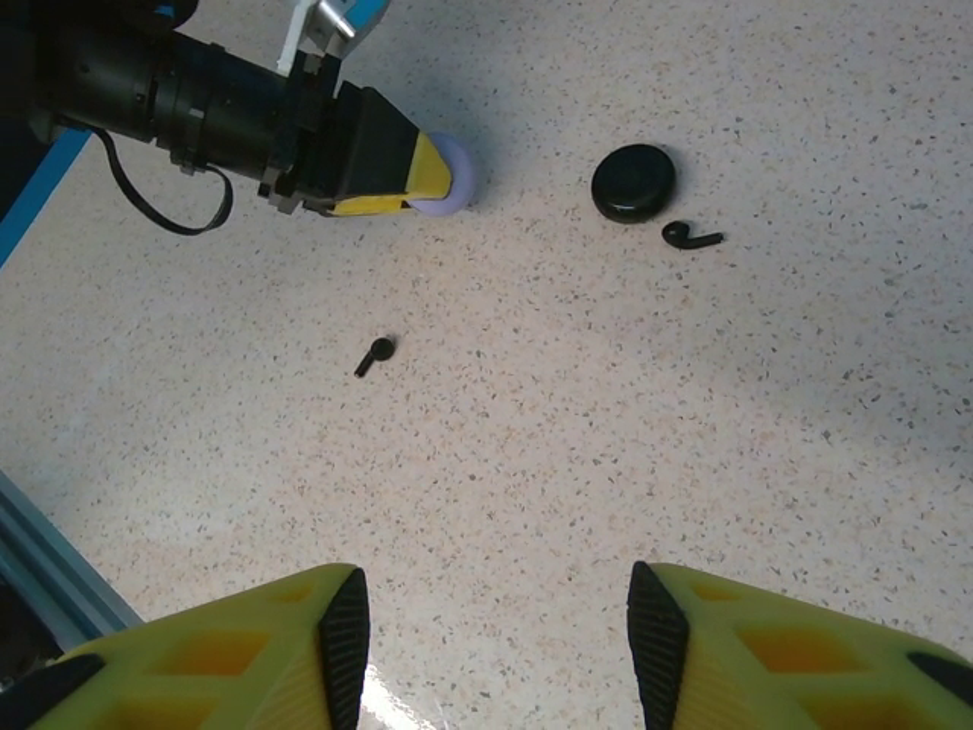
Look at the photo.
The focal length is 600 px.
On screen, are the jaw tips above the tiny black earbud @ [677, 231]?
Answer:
no
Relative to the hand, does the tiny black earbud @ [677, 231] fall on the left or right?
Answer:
right
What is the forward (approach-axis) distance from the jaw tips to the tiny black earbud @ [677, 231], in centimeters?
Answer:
26.5 cm
